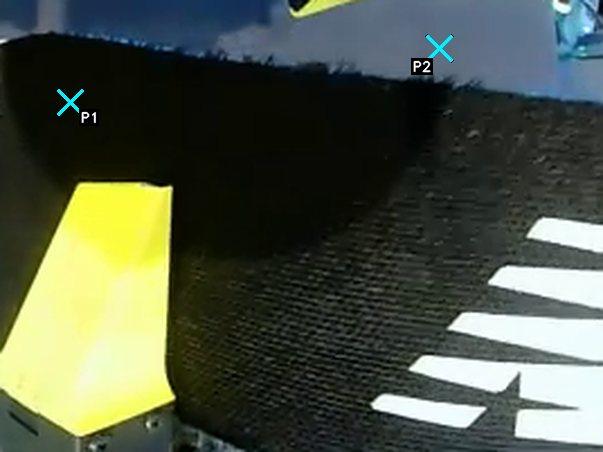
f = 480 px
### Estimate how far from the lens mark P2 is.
24.7 cm

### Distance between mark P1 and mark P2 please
22.5 cm

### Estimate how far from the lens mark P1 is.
7.3 cm

